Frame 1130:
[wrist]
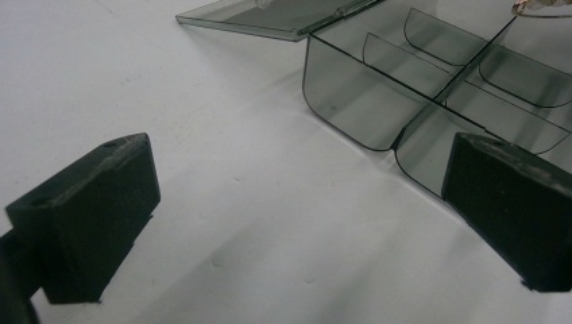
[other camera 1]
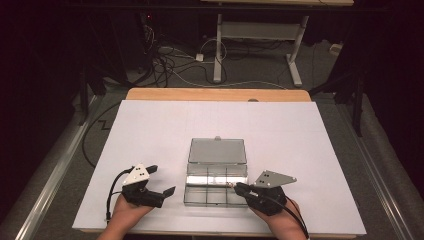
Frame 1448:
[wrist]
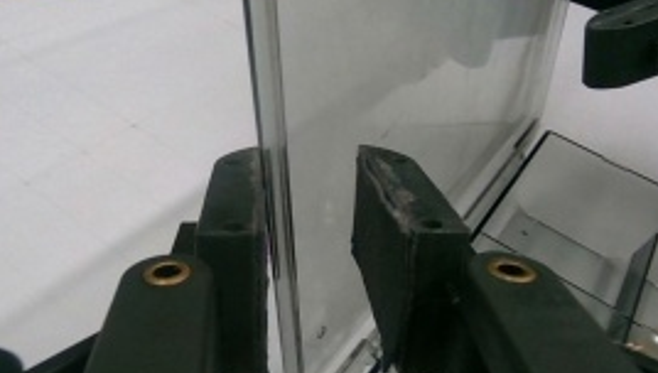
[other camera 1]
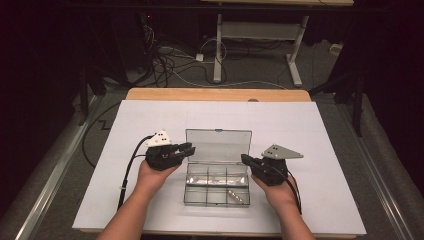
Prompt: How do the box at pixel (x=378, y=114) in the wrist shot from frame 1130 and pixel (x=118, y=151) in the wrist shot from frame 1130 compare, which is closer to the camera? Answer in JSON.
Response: {"value": "pixel (x=118, y=151) in the wrist shot from frame 1130"}

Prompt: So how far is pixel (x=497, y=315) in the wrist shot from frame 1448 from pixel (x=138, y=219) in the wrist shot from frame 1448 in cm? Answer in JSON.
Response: {"value_cm": 17.8}

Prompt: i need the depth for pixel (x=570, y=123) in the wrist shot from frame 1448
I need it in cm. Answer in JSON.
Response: {"value_cm": 34.6}

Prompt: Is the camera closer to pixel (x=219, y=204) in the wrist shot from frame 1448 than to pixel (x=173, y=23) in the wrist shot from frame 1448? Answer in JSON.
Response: {"value": true}

